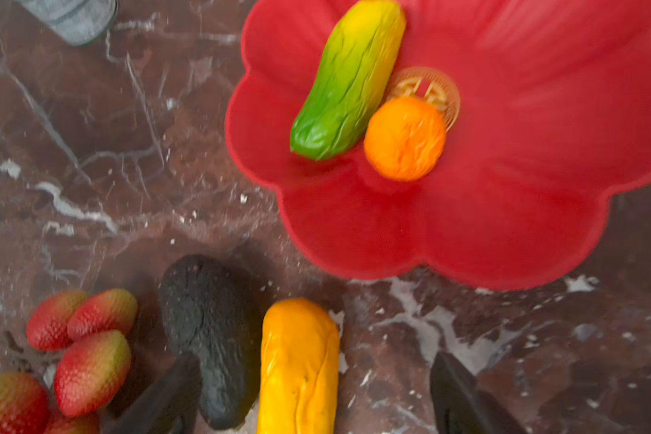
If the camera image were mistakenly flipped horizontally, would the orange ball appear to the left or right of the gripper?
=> Left.
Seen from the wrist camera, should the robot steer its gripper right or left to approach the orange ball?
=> Right.
